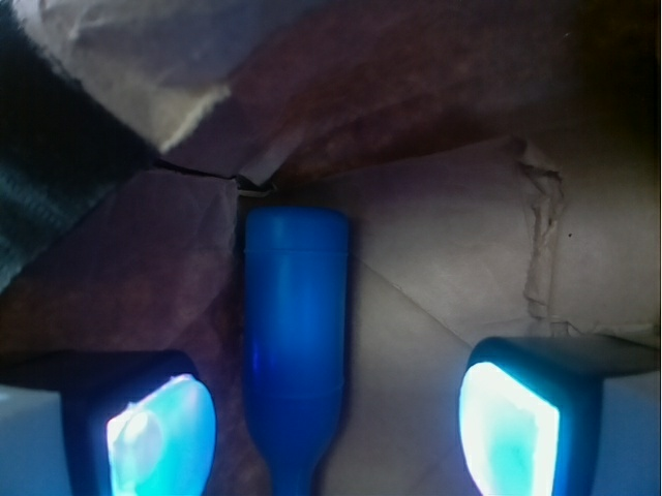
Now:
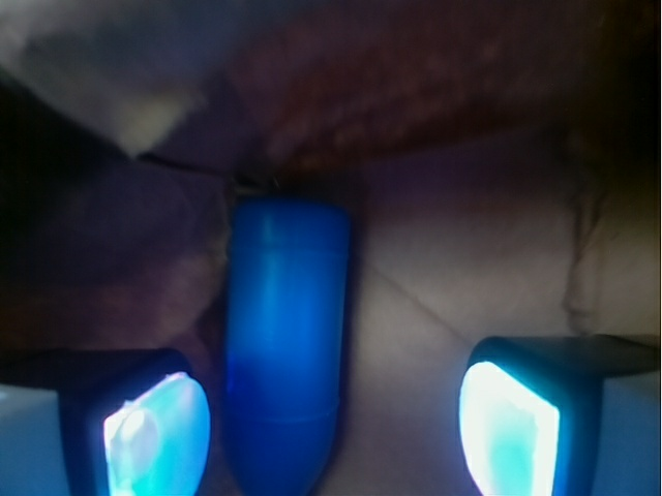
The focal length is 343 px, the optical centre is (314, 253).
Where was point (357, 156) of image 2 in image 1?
[349, 166]
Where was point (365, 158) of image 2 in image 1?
[356, 168]
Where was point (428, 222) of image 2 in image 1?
[410, 224]
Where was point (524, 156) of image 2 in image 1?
[492, 167]
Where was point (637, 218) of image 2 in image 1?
[589, 219]
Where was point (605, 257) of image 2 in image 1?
[560, 253]
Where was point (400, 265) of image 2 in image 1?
[387, 261]
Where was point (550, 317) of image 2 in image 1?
[513, 304]
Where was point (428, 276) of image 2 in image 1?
[411, 270]
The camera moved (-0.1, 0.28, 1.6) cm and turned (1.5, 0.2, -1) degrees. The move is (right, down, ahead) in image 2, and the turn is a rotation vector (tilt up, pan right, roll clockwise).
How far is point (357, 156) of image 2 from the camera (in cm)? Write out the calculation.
In image 1: (349, 166)
Lens distortion: small
Corrected for the turn = (349, 166) rotated by (-1.5, -0.2, 1) degrees = (349, 176)
Parallax in y = 176 - 156 = 20 px
Pixels from centre = 176 - 253 = -77 px
Depth = (focal length * move down - pixels from centre * move ahead) / parallax = (343 * 0.28 - (-77) * 1.6) / 20 = (96.04 - (-123.2)) / 20 = 219.24 / 20 = 11.0 cm
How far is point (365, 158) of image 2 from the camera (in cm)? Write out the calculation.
In image 1: (356, 168)
Lens distortion: small
Corrected for the turn = (356, 168) rotated by (-1.5, -0.2, 1) degrees = (356, 178)
Parallax in y = 178 - 158 = 20 px
Pixels from centre = 178 - 253 = -75 px
Depth = (focal length * move down - pixels from centre * move ahead) / parallax = (343 * 0.28 - (-75) * 1.6) / 20 = (96.04 - (-120)) / 20 = 216.04 / 20 = 10.8 cm
